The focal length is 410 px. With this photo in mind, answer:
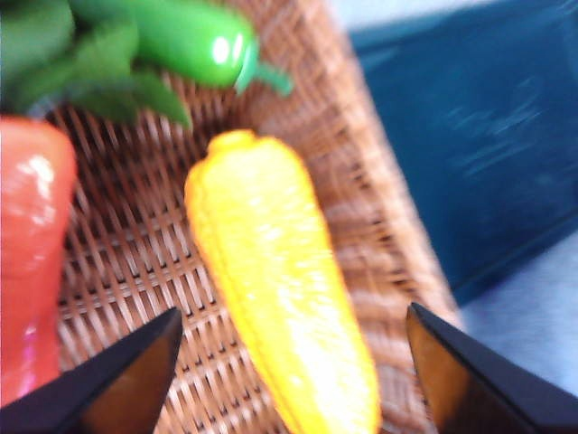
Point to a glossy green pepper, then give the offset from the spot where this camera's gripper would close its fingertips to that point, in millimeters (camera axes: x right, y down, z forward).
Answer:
[185,36], offset (-42, -96, 29)

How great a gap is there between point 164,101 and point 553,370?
283mm

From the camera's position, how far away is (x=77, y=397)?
7.6 cm

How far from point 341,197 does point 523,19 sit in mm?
232

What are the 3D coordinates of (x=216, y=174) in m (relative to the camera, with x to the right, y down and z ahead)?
(-0.028, -0.015, 0.145)

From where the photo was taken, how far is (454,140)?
258mm

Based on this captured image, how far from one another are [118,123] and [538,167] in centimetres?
26.5

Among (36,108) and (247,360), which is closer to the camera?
(36,108)

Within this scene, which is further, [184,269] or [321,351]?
[184,269]

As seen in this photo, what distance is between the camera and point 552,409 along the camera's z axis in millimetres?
70

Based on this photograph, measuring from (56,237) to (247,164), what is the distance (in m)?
0.07

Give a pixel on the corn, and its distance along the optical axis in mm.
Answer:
[279,308], 145 mm

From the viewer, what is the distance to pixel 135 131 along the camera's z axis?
0.18 meters

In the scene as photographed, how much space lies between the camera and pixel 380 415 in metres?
0.19

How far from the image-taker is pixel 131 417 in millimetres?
93

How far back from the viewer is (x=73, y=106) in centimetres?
16.9

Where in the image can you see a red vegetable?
[27, 253]

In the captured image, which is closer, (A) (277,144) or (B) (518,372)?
(B) (518,372)

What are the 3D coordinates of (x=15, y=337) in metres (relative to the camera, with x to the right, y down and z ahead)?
(-0.086, 0.037, 0.127)

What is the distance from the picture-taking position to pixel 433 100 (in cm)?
25.5
